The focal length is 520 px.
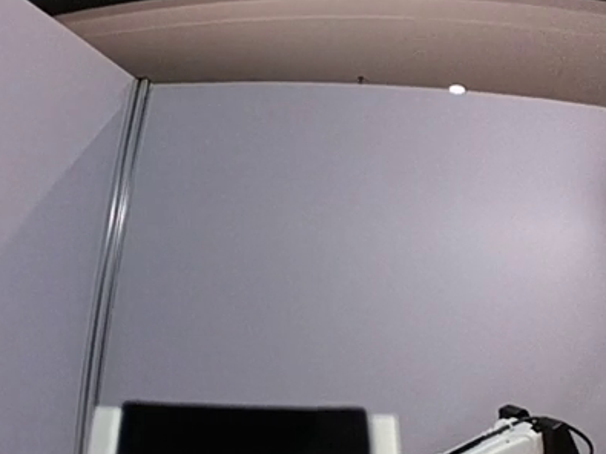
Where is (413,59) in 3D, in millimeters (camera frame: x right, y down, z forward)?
(614, -916, 2738)

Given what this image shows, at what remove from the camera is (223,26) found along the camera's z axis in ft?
9.282

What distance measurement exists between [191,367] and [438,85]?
2434 millimetres

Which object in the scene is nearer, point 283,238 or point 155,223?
point 283,238

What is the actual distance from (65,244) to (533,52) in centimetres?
244.1

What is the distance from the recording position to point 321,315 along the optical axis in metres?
0.861

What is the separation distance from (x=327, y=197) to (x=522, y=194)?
0.328 metres

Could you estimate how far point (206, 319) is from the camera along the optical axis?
915mm

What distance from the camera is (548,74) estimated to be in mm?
2544

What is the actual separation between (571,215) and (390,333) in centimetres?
35.5

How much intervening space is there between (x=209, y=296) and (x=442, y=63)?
2.261 meters

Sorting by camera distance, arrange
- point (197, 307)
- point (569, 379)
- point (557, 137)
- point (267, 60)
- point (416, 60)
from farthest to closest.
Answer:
1. point (267, 60)
2. point (416, 60)
3. point (197, 307)
4. point (557, 137)
5. point (569, 379)

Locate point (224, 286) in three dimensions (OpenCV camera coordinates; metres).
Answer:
(-0.138, 0.105, 0.917)

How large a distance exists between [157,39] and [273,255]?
8.475ft

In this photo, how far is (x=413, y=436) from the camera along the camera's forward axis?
0.785 metres

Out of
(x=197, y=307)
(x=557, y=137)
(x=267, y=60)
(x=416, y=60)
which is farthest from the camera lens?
(x=267, y=60)

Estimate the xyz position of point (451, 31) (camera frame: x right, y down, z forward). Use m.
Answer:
(0.771, -0.995, 2.490)

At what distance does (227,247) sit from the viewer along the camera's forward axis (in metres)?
0.926

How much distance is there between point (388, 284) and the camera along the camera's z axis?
840 millimetres

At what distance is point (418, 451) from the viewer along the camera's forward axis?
77.8 cm

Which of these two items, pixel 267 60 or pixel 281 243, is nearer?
pixel 281 243

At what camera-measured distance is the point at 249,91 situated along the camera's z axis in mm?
968
